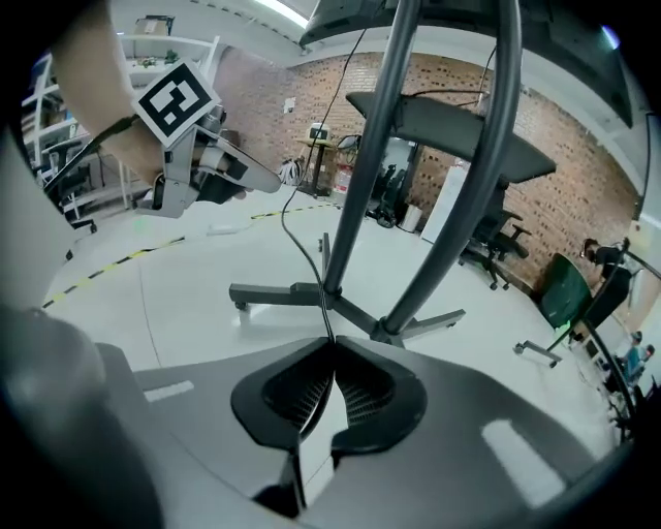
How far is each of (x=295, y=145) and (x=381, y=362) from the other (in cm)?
330.7

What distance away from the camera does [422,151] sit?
4.967 feet

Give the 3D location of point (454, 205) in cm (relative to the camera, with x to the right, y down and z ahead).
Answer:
(20.6, -9.4, 21.3)

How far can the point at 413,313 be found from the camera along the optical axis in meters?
0.31

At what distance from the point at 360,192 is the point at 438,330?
639 mm

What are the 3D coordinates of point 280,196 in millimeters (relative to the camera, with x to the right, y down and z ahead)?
(-609, -758, 1712)

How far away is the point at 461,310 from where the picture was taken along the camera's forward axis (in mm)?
518

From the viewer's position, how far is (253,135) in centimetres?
290.8

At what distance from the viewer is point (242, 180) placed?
15.3 centimetres

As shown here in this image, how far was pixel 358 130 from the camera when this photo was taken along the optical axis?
182.8 cm

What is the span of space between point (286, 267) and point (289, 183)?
7.534 ft

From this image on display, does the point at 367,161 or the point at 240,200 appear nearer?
the point at 367,161

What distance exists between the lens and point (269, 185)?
0.596ft

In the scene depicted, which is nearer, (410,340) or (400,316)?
(400,316)

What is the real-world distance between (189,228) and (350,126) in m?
2.38

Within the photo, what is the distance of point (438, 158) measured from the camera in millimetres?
1452

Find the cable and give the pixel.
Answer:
(308, 258)

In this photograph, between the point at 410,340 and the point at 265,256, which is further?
the point at 265,256
